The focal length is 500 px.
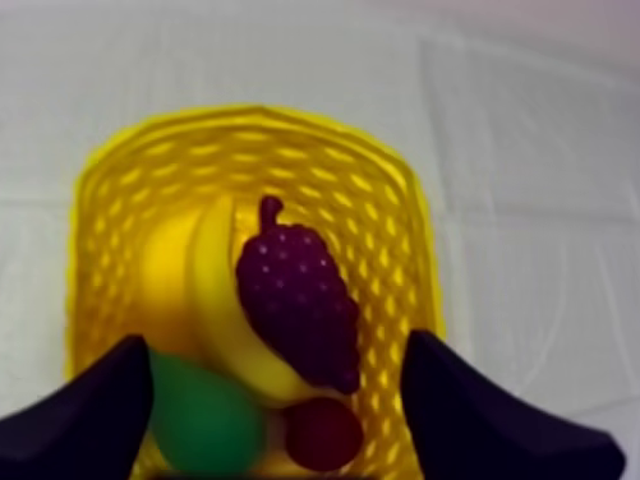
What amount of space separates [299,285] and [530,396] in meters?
0.21

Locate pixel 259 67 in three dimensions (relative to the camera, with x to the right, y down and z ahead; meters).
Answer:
(-0.048, -0.140, 0.384)

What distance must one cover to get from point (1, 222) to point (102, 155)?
148 mm

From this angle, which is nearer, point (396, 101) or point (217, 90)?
point (217, 90)

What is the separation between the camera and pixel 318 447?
0.869 feet

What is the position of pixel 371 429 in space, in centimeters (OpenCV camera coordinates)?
(3.1, 11.2, 27.9)

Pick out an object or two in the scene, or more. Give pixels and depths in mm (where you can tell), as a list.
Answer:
- small red fruit (323,432): 269 mm
- banana (217,287): 282 mm
- yellow basket (236,123): 254 mm
- green pear (202,419)

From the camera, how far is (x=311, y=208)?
32.5cm

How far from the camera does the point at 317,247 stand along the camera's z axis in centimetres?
29.4

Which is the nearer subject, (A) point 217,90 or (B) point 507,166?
(A) point 217,90

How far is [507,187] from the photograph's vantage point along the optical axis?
402mm

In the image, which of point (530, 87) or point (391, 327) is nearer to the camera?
point (391, 327)

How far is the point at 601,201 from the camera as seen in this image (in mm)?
427

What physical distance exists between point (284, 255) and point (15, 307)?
18.5 centimetres

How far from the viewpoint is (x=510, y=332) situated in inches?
14.19

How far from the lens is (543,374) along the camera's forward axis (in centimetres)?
35.6

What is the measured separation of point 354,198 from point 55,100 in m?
0.24

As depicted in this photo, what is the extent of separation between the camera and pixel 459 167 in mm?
396
